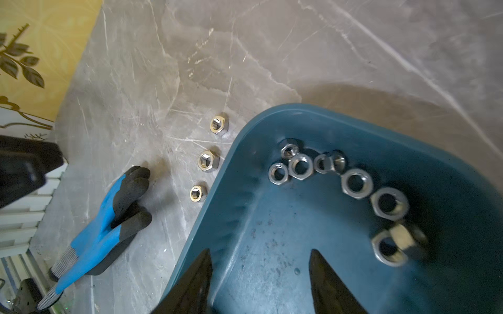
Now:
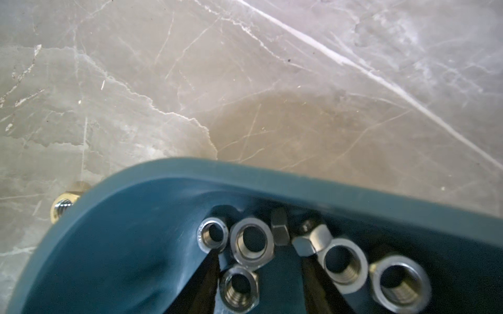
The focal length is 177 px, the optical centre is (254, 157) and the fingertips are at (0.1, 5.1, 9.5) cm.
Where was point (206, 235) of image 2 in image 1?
[288, 154]
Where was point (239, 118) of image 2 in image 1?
[323, 95]
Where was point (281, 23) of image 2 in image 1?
[371, 34]
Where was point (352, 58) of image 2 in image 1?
[419, 68]
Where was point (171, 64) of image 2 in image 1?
[288, 52]
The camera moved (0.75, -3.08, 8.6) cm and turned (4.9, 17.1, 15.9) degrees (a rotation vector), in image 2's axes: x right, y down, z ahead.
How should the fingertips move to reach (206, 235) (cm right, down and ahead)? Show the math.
In image 1: (288, 154)
Lens distortion: small, but non-square pixels can throw off triangulation
Depth ≈ 9.8 cm
Right of the camera ≈ -2.7 cm
Down from the camera ≈ 4.1 cm
Offset = (right, down, depth) − fingertips = (-2.7, 4.1, 9.8) − (0.1, 5.1, 9.5) = (-2.8, -1.0, 0.3) cm
Would closing now pinch that exact spot? maybe
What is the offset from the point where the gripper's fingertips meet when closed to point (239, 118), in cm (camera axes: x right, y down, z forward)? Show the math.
In image 1: (323, 95)
Lens distortion: small, but non-square pixels can throw off triangulation
Depth ≈ 12.1 cm
Right of the camera ≈ -1.0 cm
Down from the camera ≈ -2.5 cm
Offset = (right, down, depth) − fingertips = (-1.0, -2.5, 12.1) − (0.1, 5.1, 9.5) = (-1.1, -7.6, 2.6) cm
Would closing now pinch that exact spot? no
